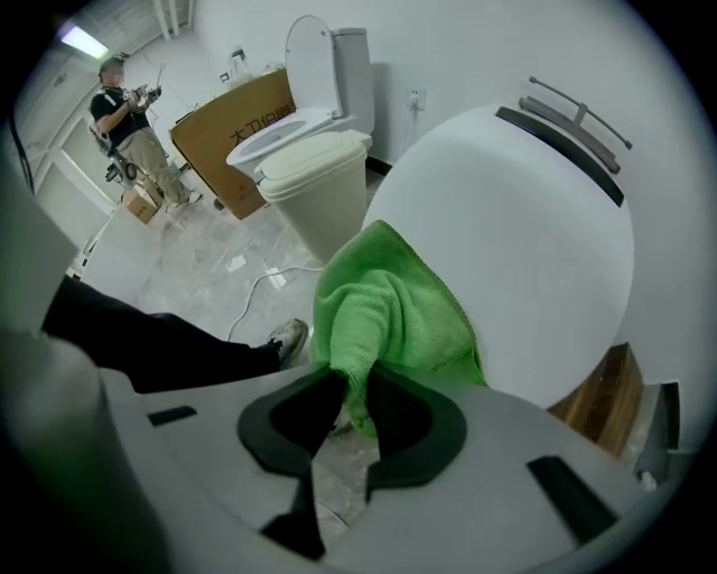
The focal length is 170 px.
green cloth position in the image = (x=385, y=308)
